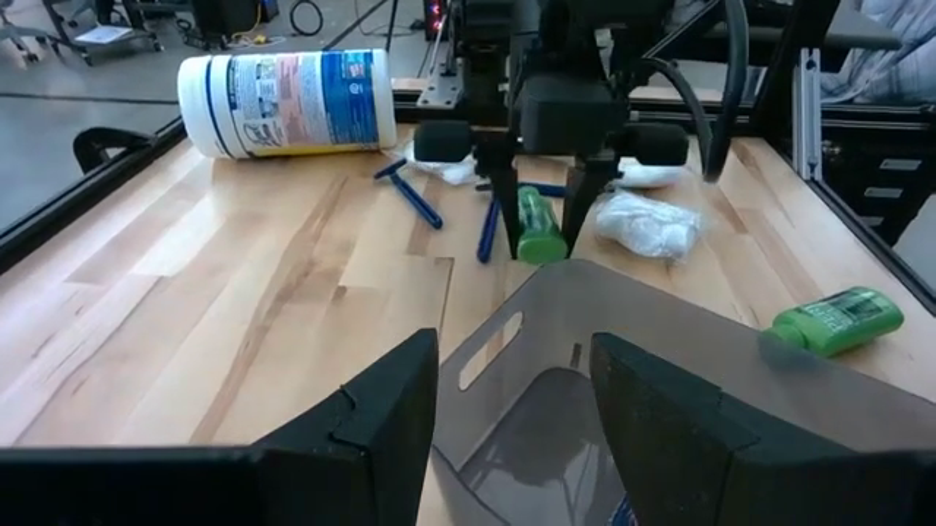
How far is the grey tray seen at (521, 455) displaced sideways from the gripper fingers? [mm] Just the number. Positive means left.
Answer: -17
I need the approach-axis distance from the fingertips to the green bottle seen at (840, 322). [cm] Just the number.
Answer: 18
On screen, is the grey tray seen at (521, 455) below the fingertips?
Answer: yes
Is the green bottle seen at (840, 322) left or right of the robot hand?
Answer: right
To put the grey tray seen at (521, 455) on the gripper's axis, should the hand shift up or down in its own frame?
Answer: down
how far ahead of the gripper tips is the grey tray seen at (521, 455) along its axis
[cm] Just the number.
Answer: 11
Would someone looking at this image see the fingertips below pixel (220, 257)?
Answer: yes
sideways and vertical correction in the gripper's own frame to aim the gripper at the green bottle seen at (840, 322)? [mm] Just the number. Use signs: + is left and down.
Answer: [-230, 83]
